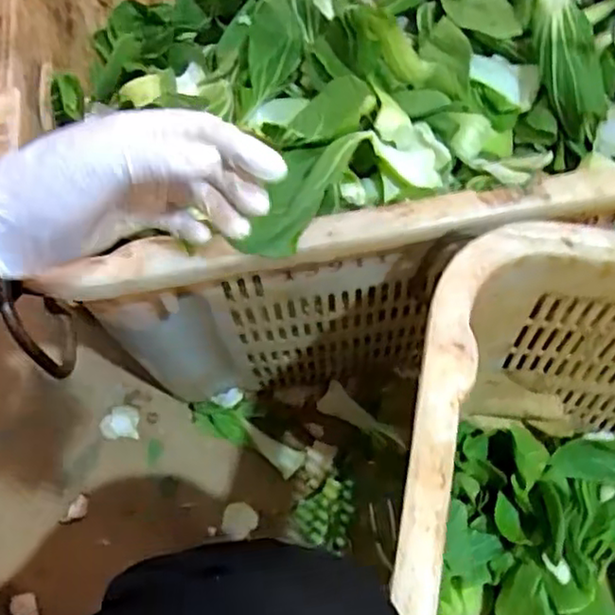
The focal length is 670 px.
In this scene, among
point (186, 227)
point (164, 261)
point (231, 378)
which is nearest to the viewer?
point (186, 227)

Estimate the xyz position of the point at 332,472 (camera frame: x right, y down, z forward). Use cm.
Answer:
(2.7, 16.9, 70.0)

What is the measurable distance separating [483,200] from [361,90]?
11.1 cm

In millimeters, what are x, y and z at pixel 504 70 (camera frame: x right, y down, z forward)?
(159, -191, 518)

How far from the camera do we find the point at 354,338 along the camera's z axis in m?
0.61

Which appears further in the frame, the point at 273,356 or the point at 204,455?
the point at 204,455

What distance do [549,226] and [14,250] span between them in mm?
305

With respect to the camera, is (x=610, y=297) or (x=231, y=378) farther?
(x=231, y=378)

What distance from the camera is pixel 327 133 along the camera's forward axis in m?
0.44

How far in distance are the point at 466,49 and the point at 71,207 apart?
33.5 centimetres

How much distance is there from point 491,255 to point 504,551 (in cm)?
29.1

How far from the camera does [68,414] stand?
0.74m

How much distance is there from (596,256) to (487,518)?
0.25 m

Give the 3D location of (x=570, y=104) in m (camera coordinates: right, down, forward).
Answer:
(0.203, -0.157, 0.496)

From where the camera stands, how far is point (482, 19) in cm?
50.0

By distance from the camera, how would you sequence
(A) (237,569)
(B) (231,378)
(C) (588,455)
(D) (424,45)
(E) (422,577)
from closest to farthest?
(A) (237,569) → (E) (422,577) → (D) (424,45) → (C) (588,455) → (B) (231,378)

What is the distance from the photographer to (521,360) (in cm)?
54.1

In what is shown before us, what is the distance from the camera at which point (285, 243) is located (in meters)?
0.41

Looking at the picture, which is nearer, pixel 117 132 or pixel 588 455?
pixel 117 132

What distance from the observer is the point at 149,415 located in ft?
2.43

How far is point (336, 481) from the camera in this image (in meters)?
0.69

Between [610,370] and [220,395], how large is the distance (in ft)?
1.32

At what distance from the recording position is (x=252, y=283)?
1.624 feet
